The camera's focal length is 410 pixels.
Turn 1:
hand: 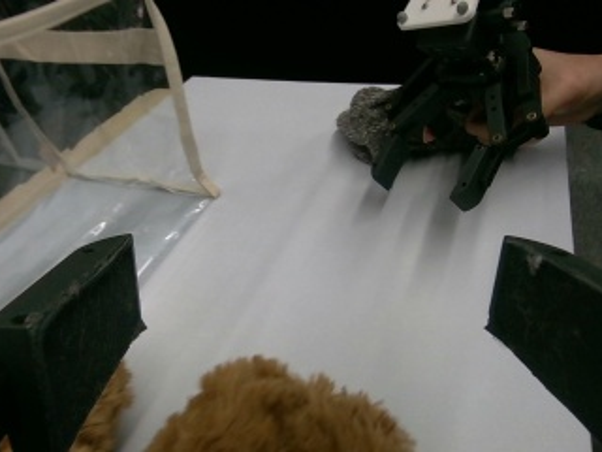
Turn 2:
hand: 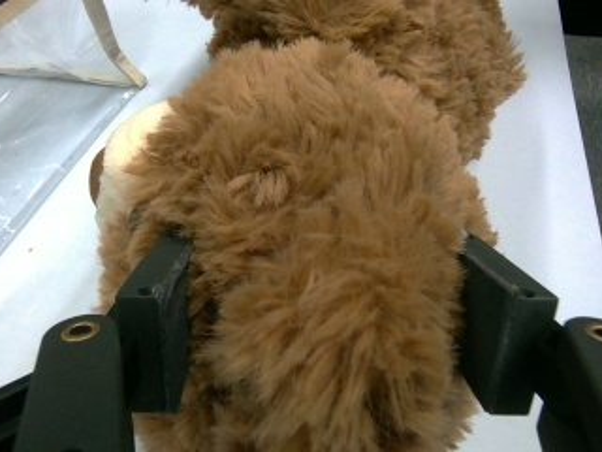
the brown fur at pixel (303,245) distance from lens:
0.077 metres
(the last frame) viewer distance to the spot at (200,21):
0.366 metres
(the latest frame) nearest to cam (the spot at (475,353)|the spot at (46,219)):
the spot at (475,353)
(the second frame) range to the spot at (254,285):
0.075 metres
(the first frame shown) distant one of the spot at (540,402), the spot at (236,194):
the spot at (236,194)
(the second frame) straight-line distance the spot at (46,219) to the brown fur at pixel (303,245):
0.217 metres
